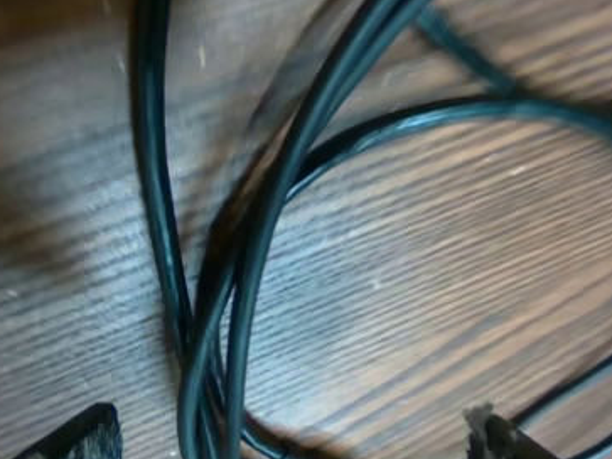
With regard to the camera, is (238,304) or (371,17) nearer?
(371,17)

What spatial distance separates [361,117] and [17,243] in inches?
2.67

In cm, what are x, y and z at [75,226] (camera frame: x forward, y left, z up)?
(9.9, 4.2, 0.0)

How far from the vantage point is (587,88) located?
0.410 feet

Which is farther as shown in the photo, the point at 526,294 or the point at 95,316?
the point at 526,294

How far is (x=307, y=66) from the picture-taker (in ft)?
0.32

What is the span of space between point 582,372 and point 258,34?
172mm

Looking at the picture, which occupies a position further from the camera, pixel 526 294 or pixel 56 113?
pixel 526 294

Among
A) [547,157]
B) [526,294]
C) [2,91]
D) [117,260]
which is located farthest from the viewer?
[526,294]

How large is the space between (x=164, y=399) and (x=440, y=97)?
9.3cm

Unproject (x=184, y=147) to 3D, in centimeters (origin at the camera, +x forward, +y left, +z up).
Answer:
(9.9, 2.2, 1.5)

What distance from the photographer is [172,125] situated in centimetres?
9.6

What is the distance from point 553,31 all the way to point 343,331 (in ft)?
0.27

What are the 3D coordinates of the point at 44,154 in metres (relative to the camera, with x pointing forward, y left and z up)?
(0.090, 0.043, 0.012)

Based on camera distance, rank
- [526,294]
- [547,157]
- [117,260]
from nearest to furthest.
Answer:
[117,260] → [547,157] → [526,294]

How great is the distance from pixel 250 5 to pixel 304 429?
11.5 cm

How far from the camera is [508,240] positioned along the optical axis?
0.469 ft

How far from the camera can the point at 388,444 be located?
0.18 m

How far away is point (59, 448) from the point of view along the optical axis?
7.4cm

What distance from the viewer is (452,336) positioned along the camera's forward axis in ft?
0.52

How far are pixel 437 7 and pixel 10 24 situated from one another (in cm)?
7.1

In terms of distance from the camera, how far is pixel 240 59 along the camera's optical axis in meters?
0.09

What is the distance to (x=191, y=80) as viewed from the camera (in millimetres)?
93
